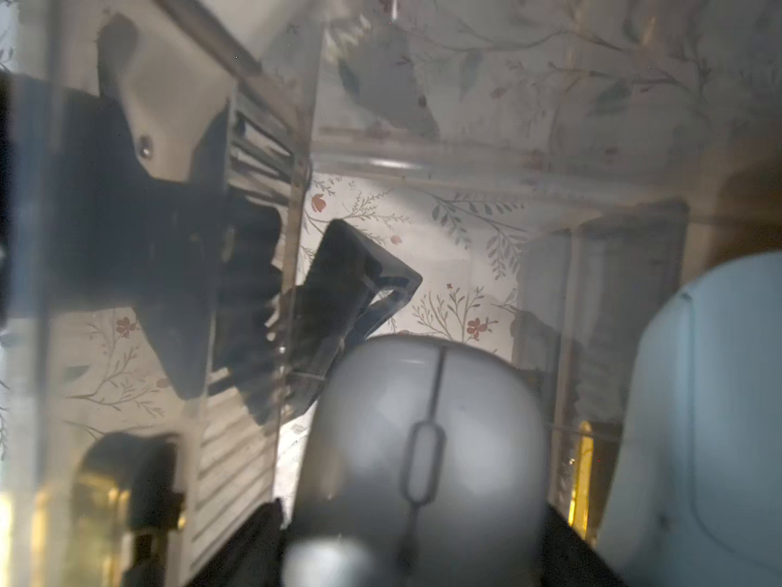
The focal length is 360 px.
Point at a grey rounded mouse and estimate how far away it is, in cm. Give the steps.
Pixel: (361, 582)
Endpoints: (299, 483), (542, 520)
Apparent span = √((542 - 299)² + (520 - 483)²) = 246 px
Actual span ≈ 5.6 cm
Distance from the camera = focal length × actual span / apparent span = 360 × 5.6 / 246 = 8.2 cm
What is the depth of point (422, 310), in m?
0.25
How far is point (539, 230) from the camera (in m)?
0.24
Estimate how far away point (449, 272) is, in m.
0.25
